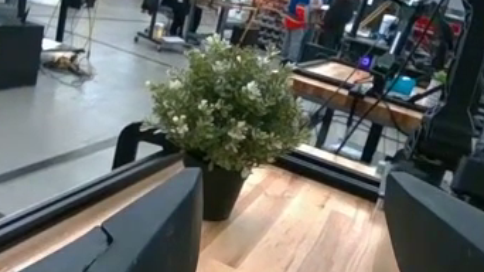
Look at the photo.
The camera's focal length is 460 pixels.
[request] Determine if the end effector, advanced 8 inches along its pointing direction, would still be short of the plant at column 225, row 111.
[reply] yes
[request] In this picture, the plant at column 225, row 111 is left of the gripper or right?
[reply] left
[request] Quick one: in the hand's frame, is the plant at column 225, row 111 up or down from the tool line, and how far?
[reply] down 4.3 inches
